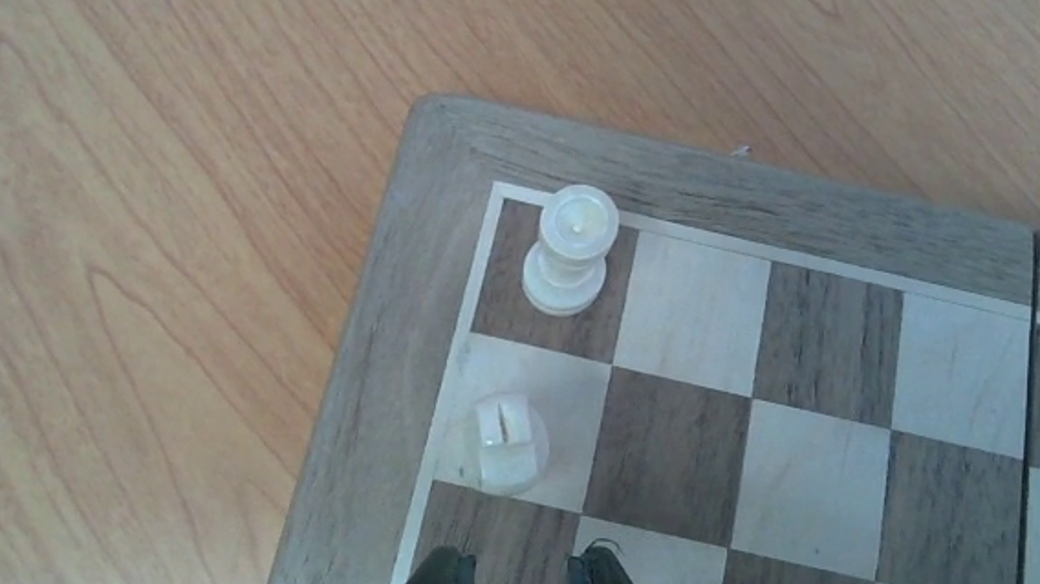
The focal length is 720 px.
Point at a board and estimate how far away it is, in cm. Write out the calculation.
Pixel: (782, 405)
Endpoints: (315, 431), (1027, 443)
Span in the image = sqrt((1027 - 315)^2 + (443 - 431)^2) = 712 px
Physical span: about 14.6 cm
Depth = focal length * physical span / span in the image = 720 * 14.6 / 712 = 14.8 cm
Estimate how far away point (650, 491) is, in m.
0.142
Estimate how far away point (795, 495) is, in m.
0.143
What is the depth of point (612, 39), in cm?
19.4
